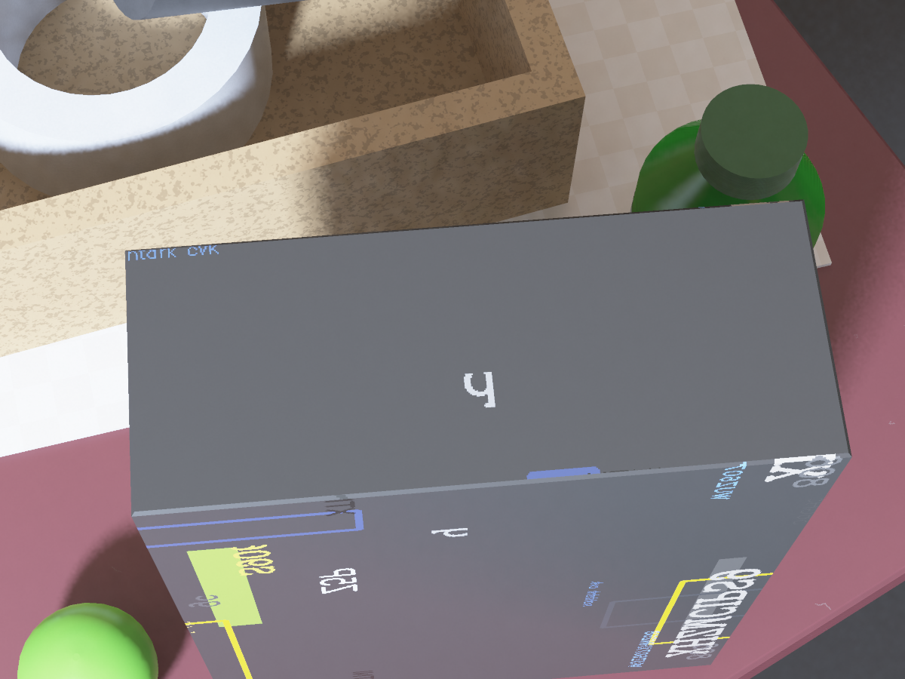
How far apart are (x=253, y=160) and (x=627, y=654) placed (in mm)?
193

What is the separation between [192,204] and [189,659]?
14.7 centimetres

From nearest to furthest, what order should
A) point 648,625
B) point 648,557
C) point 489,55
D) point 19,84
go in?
point 648,557, point 648,625, point 19,84, point 489,55

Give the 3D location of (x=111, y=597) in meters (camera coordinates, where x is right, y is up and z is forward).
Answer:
(-0.111, -0.084, 0.590)

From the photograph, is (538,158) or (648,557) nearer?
(648,557)

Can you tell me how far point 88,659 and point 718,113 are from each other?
245 mm

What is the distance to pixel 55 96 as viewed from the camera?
0.602 m

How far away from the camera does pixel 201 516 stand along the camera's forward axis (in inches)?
15.34

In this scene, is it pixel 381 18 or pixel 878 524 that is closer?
pixel 878 524

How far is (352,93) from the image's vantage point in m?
0.659

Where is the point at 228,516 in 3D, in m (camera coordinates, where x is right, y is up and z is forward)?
(-0.049, -0.038, 0.391)

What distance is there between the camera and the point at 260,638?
496mm

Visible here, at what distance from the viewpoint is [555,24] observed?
0.588 metres

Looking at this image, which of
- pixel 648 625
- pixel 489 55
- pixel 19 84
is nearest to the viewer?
pixel 648 625

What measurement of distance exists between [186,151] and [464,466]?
0.265 metres

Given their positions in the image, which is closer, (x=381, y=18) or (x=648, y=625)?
(x=648, y=625)

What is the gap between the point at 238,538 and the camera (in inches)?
16.02

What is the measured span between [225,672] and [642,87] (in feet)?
0.889

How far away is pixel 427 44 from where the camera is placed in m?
0.668

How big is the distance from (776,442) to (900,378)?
0.247 meters

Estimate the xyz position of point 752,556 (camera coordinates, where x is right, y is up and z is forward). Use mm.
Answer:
(77, -56, 463)

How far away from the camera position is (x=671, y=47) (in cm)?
67.2

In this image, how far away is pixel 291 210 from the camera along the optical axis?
0.587 metres
